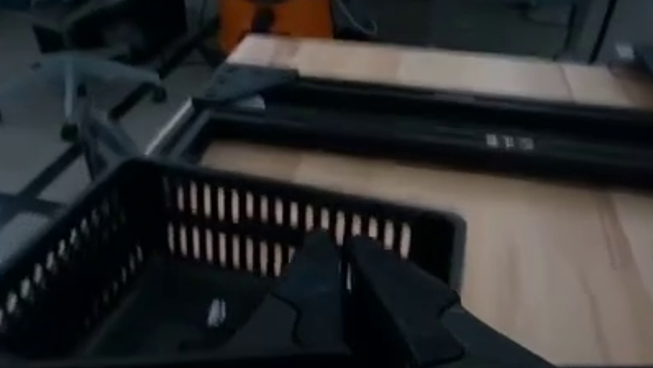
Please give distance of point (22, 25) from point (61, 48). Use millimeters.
~888 millimeters
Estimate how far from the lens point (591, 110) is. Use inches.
~13.8 inches
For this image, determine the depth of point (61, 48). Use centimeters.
~220.0 centimeters
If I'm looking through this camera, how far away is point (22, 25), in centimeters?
~283.7 centimeters
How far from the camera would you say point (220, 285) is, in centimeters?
~24.7 centimeters
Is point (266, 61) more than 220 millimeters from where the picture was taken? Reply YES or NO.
YES
